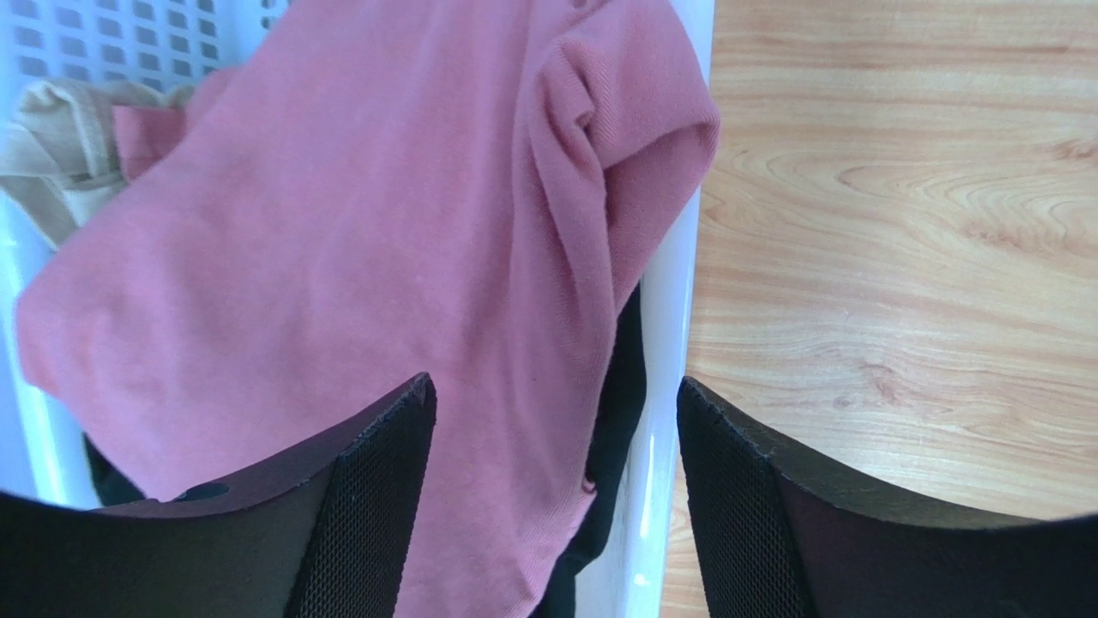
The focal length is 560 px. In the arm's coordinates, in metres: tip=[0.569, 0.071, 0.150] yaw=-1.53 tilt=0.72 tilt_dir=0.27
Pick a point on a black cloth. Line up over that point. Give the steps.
Black cloth: pixel (618, 425)
Going straight down, the gripper lands at: (557, 380)
Error right in the image ~ 0.016 m
Error up in the image ~ -0.019 m
Image right, in the arm's axes = (cos(yaw), sin(yaw)) = (cos(-1.53), sin(-1.53)) = (0.041, -0.999)
Image up, in the arm's axes = (-sin(yaw), cos(yaw)) = (0.999, 0.041)
Move = error right * image right + error up * image up = 0.016 * (0.041, -0.999) + (-0.019) * (0.999, 0.041) = (-0.018, -0.017) m
New position = tip + move = (0.569, 0.071) + (-0.018, -0.017) = (0.551, 0.054) m
Length of the move = sqrt((-0.018)**2 + (-0.017)**2) = 0.025 m
Lined up to begin with (within 0.02 m)? 0.025 >= 0.02, so no
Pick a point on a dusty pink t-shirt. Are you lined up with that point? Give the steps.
Dusty pink t-shirt: pixel (322, 257)
Going straight down, the gripper lands at: (557, 380)
Error right in the image ~ -0.086 m
Error up in the image ~ 0.030 m
Image right, in the arm's axes = (cos(yaw), sin(yaw)) = (cos(-1.53), sin(-1.53)) = (0.041, -0.999)
Image up, in the arm's axes = (-sin(yaw), cos(yaw)) = (0.999, 0.041)
Move = error right * image right + error up * image up = -0.086 * (0.041, -0.999) + 0.030 * (0.999, 0.041) = (0.026, 0.087) m
New position = tip + move = (0.569, 0.071) + (0.026, 0.087) = (0.595, 0.158) m
Length of the move = sqrt(0.026**2 + 0.087**2) = 0.091 m
Lined up (within 0.02 m)? 0.091 >= 0.02, so no
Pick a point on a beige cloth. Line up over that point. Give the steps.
Beige cloth: pixel (64, 142)
Going straight down, the gripper lands at: (557, 380)
Error right in the image ~ -0.191 m
Error up in the image ~ 0.070 m
Image right, in the arm's axes = (cos(yaw), sin(yaw)) = (cos(-1.53), sin(-1.53)) = (0.041, -0.999)
Image up, in the arm's axes = (-sin(yaw), cos(yaw)) = (0.999, 0.041)
Move = error right * image right + error up * image up = -0.191 * (0.041, -0.999) + 0.070 * (0.999, 0.041) = (0.062, 0.194) m
New position = tip + move = (0.569, 0.071) + (0.062, 0.194) = (0.631, 0.265) m
Length of the move = sqrt(0.062**2 + 0.194**2) = 0.204 m
Lined up to begin with (within 0.02 m)? 0.204 >= 0.02, so no
